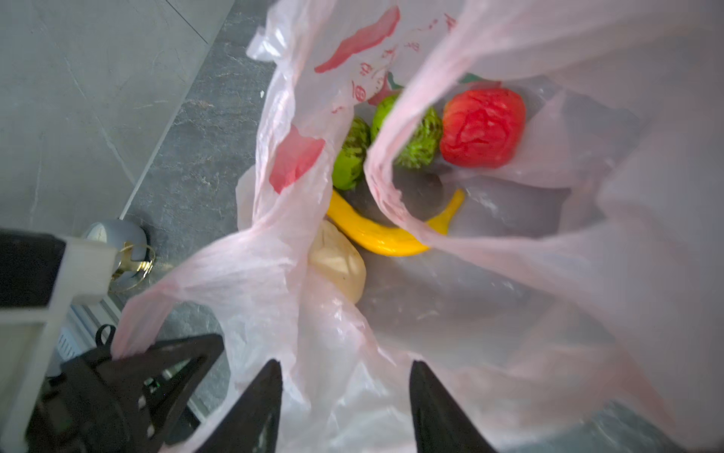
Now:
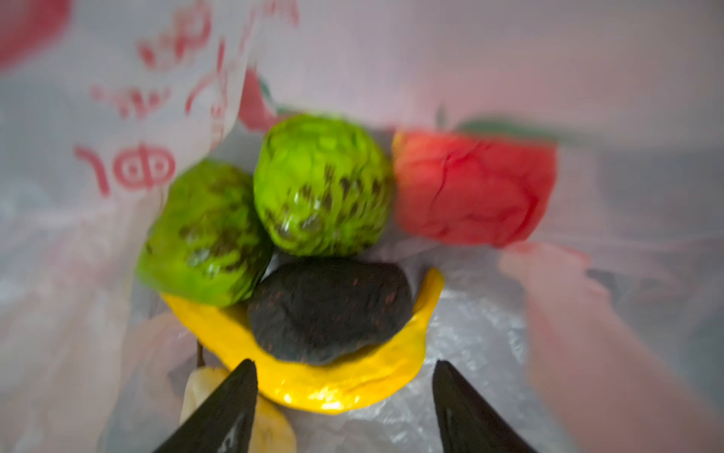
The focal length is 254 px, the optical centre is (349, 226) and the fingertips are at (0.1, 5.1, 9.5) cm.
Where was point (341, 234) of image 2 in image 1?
[408, 152]
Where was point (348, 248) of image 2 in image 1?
[412, 163]
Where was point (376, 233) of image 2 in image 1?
[429, 157]
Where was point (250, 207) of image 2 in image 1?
[367, 132]
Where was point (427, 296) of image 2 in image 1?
[454, 200]
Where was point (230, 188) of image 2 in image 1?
[361, 122]
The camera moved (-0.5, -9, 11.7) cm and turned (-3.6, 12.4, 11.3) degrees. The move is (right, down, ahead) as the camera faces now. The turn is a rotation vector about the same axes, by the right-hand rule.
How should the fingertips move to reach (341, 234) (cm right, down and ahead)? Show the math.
Match in image 1: (408, 152)
Lens distortion: small, but non-square pixels can throw off triangulation
Depth ~ 11.7 cm
Right of the camera = (x - centre x) * depth / focal length = (341 - 349) * 11.7 / 254 = -0.4 cm
Down from the camera = (y - centre y) * depth / focal length = (234 - 226) * 11.7 / 254 = 0.4 cm
Offset = (right, down, depth) - fingertips = (-0.4, 0.4, 11.7) - (0.1, 5.1, 9.5) = (-0.5, -4.7, 2.2) cm
Between the fingers? no
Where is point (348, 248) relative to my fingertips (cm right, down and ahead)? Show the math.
Match in image 1: (412, 163)
Lens distortion: small
Without the rotation = (412, 163) rotated by (3.6, -12.4, -11.3) degrees = (342, 142)
Parallax in y = 142 - 248 = -106 px
Pixels from centre = 142 - 226 = -84 px
Depth = (focal length * move down - pixels from centre * move ahead) / parallax = (254 * (-9) - (-84) * 11.7) / (-106) = (-2286 - (-982.8)) / (-106) = -1303.2 / (-106) = 12.3 cm
Right of the camera = (x - centre x) * depth / focal length = (348 - 349) * 12.3 / 254 = 0.0 cm
Down from the camera = (y - centre y) * depth / focal length = (248 - 226) * 12.3 / 254 = 1.1 cm
Offset = (right, down, depth) - fingertips = (0.0, 1.1, 12.3) - (0.1, 5.1, 9.5) = (-0.1, -4.0, 2.8) cm
Between the fingers? no
